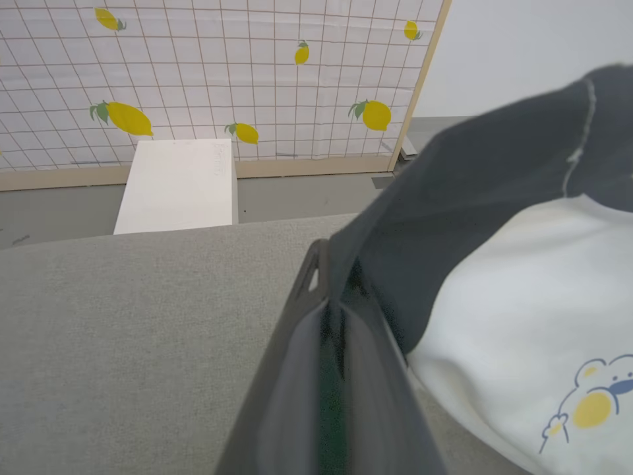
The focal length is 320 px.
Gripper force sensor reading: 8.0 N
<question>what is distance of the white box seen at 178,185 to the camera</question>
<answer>roughly 68 cm</answer>
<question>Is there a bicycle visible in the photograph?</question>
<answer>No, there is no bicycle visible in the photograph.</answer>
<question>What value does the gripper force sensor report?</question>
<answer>The gripper force sensor reports 8.0 N.</answer>
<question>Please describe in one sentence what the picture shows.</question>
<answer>A gripper is positioned over a grey surface beside a raised piece of dark grey and white fabric bearing a cartoon print, with a white box-like object and a lemon-printed grid panel in the background.</answer>
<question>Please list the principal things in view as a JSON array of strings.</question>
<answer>["gripper fingers", "dark grey and white fabric with a cartoon print", "grey surface", "white box-like object", "grid-patterned panel with lemon prints"]</answer>
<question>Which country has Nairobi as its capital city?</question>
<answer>Kenya has Nairobi as its capital city.</answer>
